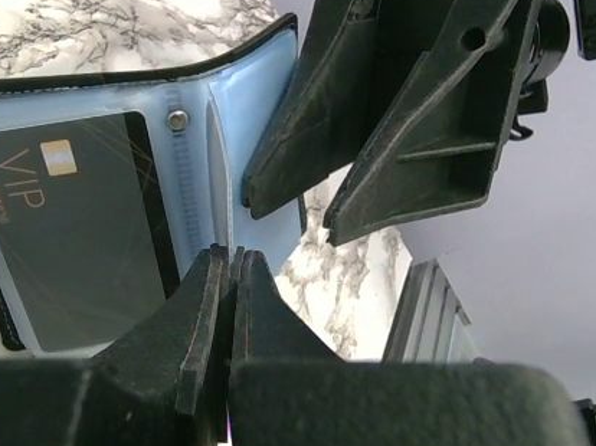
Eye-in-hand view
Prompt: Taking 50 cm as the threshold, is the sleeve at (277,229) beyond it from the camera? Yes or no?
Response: No.

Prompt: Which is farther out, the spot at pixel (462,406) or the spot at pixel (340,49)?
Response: The spot at pixel (340,49).

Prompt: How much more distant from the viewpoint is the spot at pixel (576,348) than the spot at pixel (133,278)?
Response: Around 46.2 cm.

